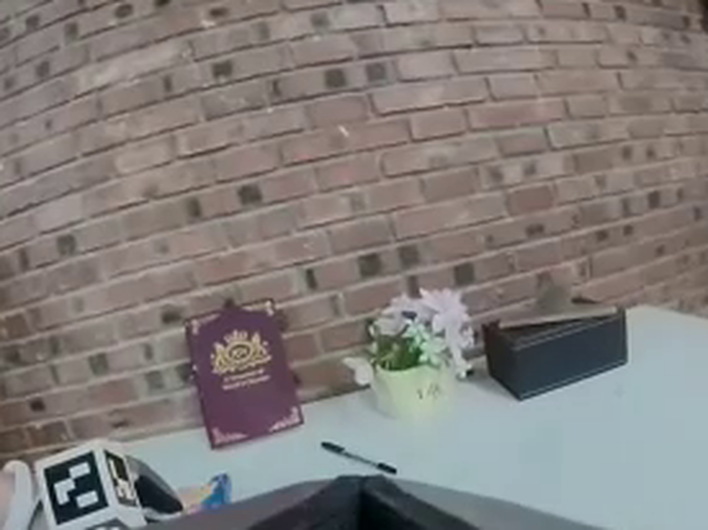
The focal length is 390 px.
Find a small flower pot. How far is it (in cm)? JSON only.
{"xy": [415, 392], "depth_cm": 57.2}
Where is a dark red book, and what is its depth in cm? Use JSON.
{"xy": [238, 351], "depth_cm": 61.6}
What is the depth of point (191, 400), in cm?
68.6
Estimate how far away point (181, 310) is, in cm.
66.5
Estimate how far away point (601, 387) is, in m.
0.52
